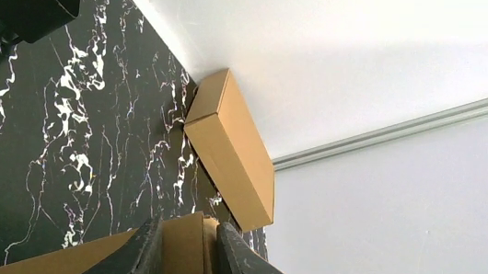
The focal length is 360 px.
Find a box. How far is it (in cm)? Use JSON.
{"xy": [221, 130], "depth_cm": 57.8}
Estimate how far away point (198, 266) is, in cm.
13.0
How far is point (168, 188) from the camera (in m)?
0.495
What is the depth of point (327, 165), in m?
0.918
